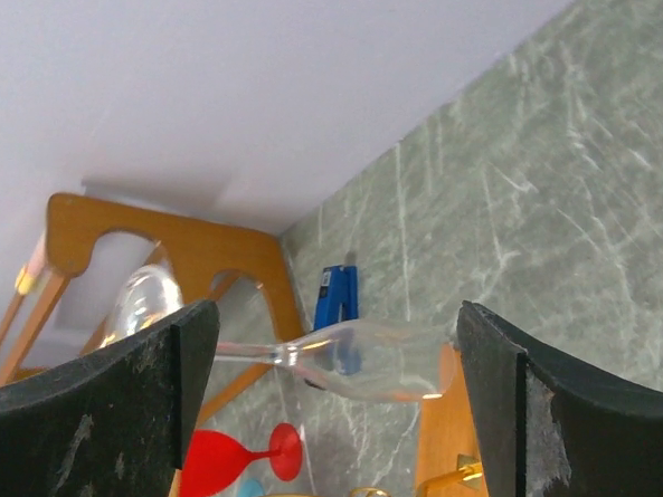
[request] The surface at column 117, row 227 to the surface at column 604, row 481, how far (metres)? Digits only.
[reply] 0.593
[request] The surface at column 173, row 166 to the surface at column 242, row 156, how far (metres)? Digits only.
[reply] 0.080
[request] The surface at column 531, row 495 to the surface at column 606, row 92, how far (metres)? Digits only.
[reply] 0.422
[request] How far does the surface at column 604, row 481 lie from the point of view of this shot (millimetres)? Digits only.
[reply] 62
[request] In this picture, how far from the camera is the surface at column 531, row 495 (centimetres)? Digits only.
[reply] 8.7
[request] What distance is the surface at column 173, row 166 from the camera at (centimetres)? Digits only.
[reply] 57.5
